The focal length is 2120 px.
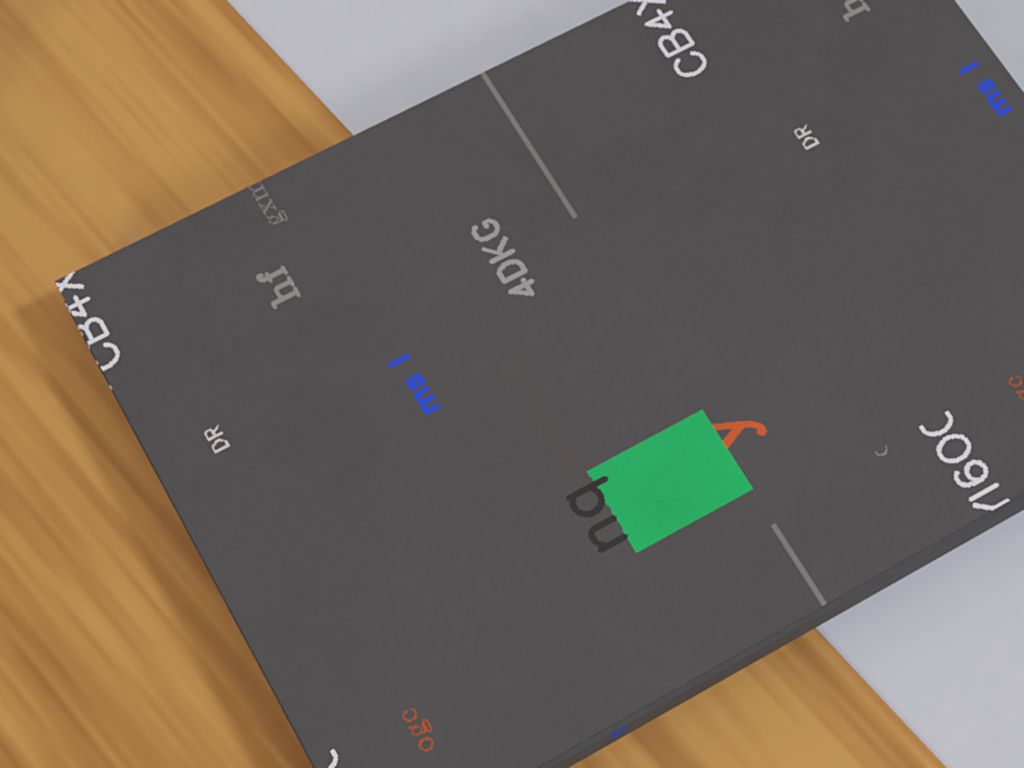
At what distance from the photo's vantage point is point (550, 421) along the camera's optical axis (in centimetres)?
37.1

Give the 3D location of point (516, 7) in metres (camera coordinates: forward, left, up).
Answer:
(0.414, -0.001, 0.074)

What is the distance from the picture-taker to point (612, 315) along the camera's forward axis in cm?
37.9

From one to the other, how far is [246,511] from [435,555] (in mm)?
34

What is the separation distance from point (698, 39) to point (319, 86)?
73 millimetres

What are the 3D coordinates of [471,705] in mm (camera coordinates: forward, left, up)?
(352, 7, -53)

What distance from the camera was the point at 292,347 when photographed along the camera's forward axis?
1.232 feet

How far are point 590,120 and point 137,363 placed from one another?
9.5 cm

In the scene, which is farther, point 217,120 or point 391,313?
point 217,120

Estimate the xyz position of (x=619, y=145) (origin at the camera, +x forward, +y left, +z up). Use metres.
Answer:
(0.391, -0.020, 0.044)

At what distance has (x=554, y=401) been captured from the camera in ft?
1.221

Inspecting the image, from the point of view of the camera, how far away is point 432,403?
1.220 ft

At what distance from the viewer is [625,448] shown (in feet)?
1.211

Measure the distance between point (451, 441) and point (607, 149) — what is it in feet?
0.211

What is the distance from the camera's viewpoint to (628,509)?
0.365 meters

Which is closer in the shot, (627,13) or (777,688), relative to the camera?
(777,688)

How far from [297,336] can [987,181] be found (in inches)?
5.10

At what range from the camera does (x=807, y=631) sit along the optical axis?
1.202ft

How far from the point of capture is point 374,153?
1.280 feet

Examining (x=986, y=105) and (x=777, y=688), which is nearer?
(x=777, y=688)

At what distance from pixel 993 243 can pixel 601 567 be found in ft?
0.312
